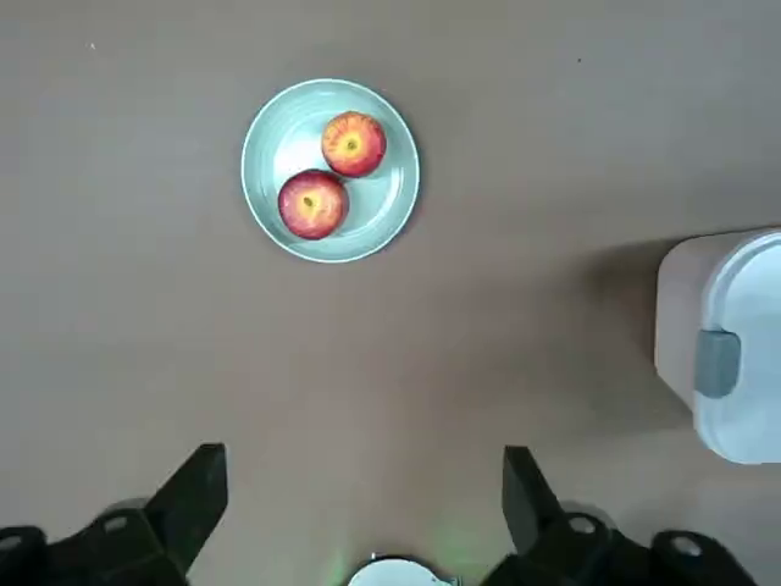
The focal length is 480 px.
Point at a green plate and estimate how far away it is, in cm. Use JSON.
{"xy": [283, 137], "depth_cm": 53.6}
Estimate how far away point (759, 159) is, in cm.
54.9
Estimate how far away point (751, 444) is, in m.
0.480
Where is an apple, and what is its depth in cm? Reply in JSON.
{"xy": [354, 145], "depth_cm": 48.1}
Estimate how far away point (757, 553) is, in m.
0.691
